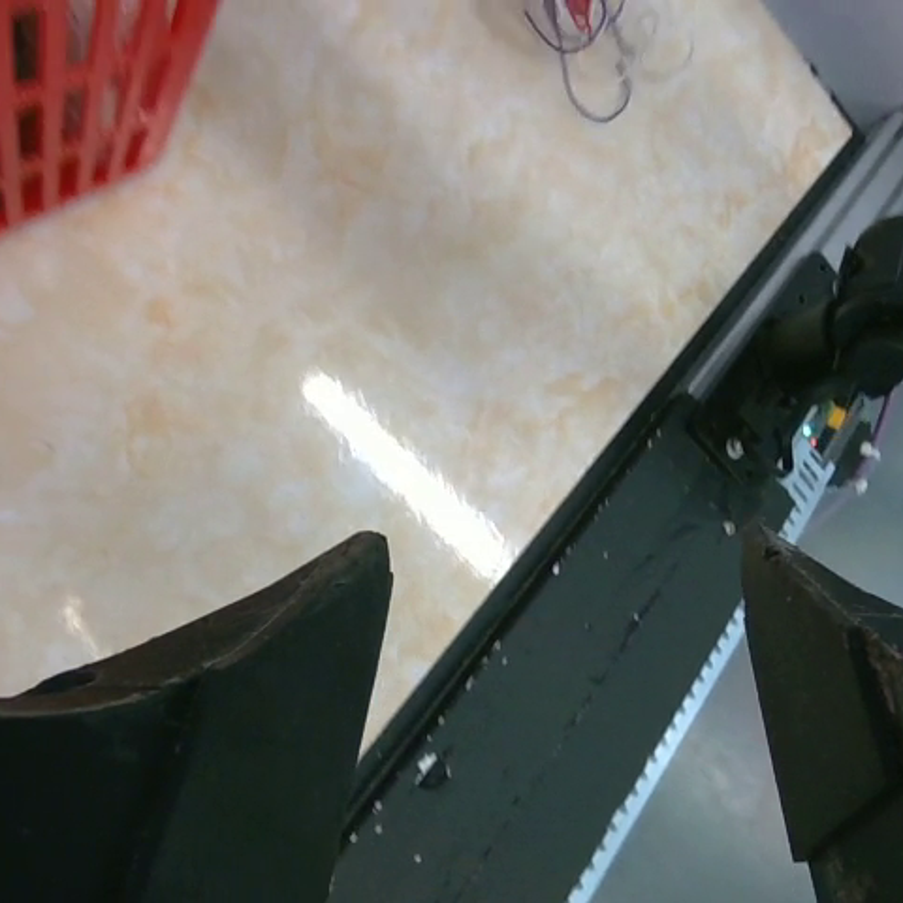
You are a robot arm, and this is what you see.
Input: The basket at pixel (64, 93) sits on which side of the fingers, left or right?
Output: Hmm, left.
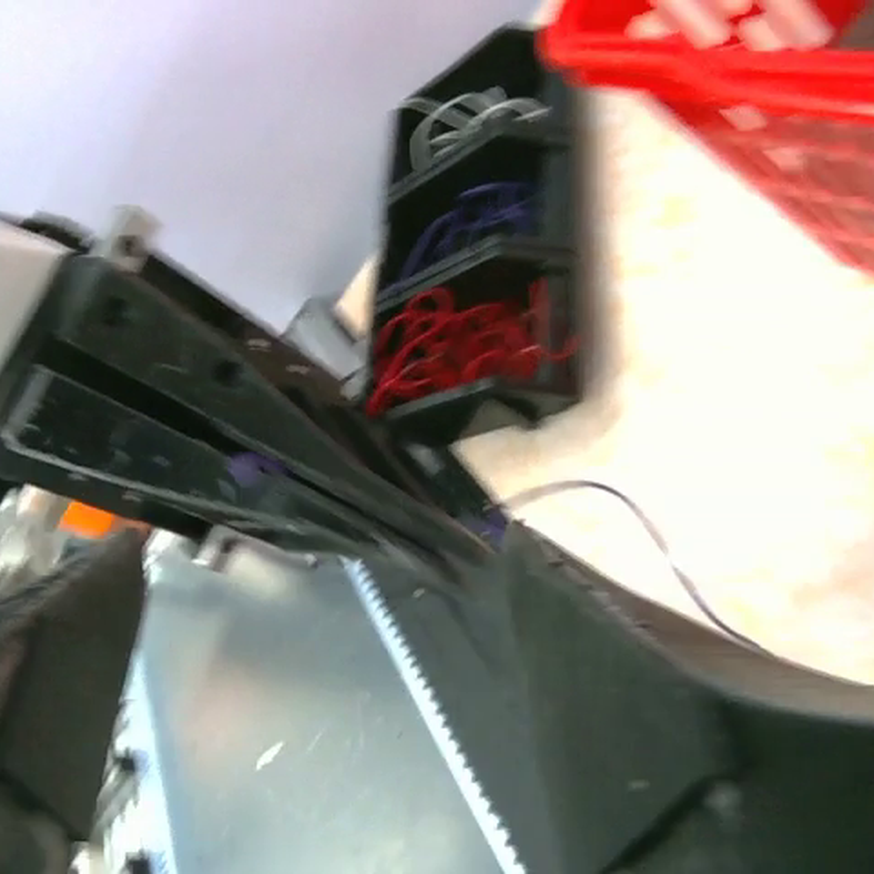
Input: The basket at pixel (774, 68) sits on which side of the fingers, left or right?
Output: Hmm, right.
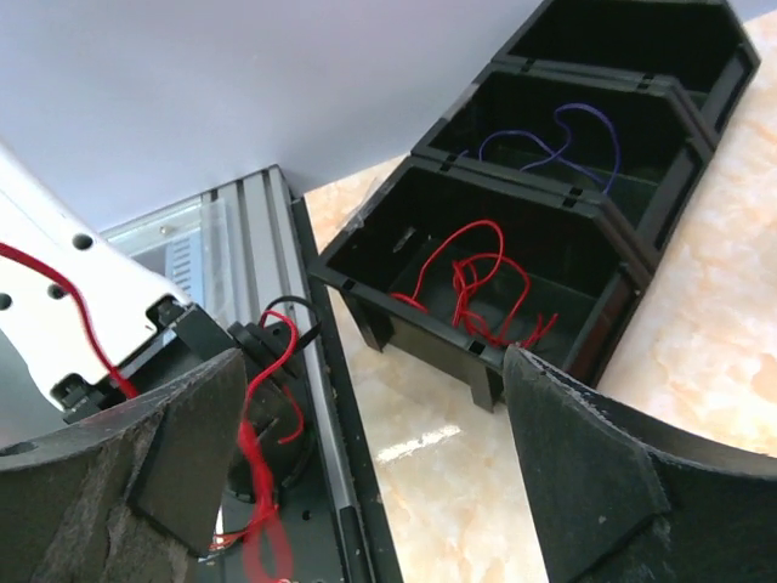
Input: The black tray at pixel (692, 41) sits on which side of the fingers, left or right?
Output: Hmm, right.
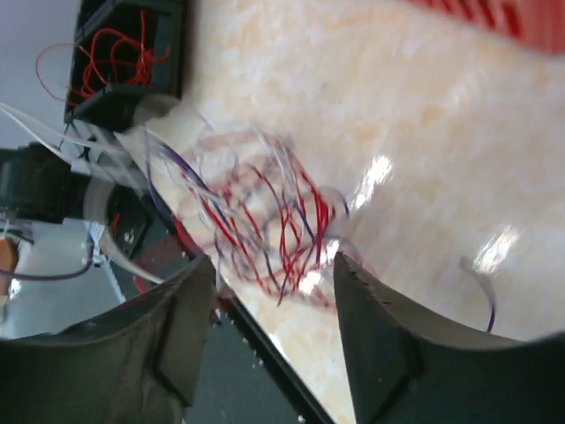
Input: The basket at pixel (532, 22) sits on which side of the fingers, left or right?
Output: Hmm, right.
